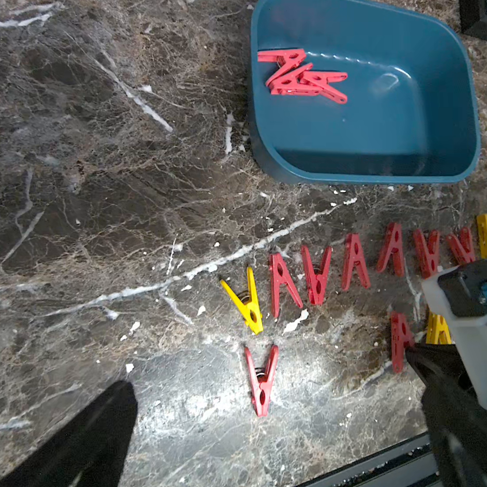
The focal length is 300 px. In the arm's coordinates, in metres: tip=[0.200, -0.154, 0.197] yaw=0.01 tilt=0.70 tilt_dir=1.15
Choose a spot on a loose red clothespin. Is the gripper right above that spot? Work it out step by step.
Loose red clothespin: pixel (264, 382)
Spot straight below the gripper: (208, 314)
Gap right in the picture ~ 0.049 m
Gap up in the picture ~ -0.055 m
Picture right, in the arm's axes = (cos(yaw), sin(yaw)) = (cos(0.01), sin(0.01)) = (1.000, 0.010)
Picture up, in the arm's axes = (-sin(yaw), cos(yaw)) = (-0.010, 1.000)
Move = gap right * picture right + gap up * picture up = 0.049 * (1.000, 0.010) + (-0.055) * (-0.010, 1.000) = (0.050, -0.055) m
Target = tip + move = (0.200, -0.154) + (0.050, -0.055) = (0.250, -0.209) m
Length of the move = sqrt(0.050**2 + (-0.055)**2) = 0.074 m
Lined up (within 0.02 m)? 0.074 >= 0.02, so no
